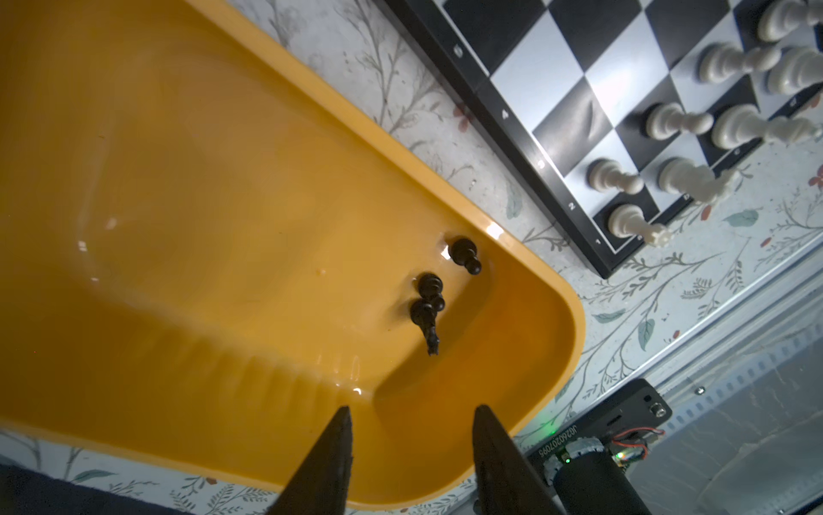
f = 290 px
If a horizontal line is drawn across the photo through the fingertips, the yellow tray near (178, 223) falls above it.
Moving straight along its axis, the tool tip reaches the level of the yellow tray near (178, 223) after 0.08 m.
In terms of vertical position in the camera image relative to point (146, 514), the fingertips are further up.
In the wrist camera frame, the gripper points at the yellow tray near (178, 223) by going up.
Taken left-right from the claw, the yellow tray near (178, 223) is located 0.12 m to the left.
